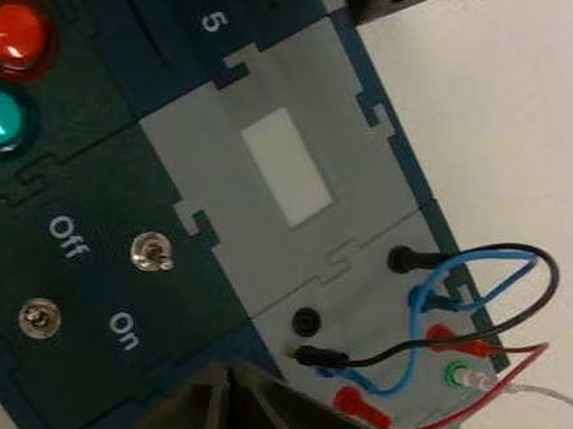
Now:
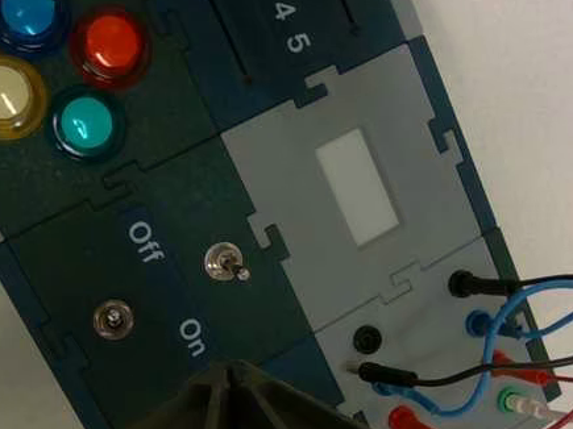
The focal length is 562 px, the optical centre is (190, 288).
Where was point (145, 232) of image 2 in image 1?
[67, 226]
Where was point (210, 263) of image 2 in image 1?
[135, 255]
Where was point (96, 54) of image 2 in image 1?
[1, 45]
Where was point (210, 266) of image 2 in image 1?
[136, 257]
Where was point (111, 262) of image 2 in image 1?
[33, 260]
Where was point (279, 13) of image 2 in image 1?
out of view
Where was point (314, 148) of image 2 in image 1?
[239, 129]
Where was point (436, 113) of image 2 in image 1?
[364, 87]
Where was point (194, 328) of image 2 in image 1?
[125, 321]
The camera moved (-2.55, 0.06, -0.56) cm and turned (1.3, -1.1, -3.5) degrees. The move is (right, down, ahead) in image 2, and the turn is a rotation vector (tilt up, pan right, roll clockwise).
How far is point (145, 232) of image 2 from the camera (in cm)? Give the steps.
Match in image 1: (67, 226)
Lens distortion: small
Corrected for the turn = (67, 226) rotated by (-1.3, 1.1, 3.5) degrees = (82, 232)
Parallax in x = 82 - 145 = -63 px
Pixels from centre = 82 - 190 = -108 px
Depth = (focal length * move right - pixels from centre * move ahead) / parallax = (562 * (-2.55) - (-108) * (-0.56)) / (-63) = (-1433.1 - 60.48) / (-63) = -1493.58 / (-63) = 23.7 cm
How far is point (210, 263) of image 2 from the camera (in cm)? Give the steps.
Match in image 1: (135, 255)
Lens distortion: small
Corrected for the turn = (135, 255) rotated by (-1.3, 1.1, 3.5) degrees = (148, 265)
Parallax in x = 148 - 210 = -62 px
Pixels from centre = 148 - 190 = -42 px
Depth = (focal length * move right - pixels from centre * move ahead) / parallax = (562 * (-2.55) - (-42) * (-0.56)) / (-62) = (-1433.1 - 23.52) / (-62) = -1456.62 / (-62) = 23.5 cm
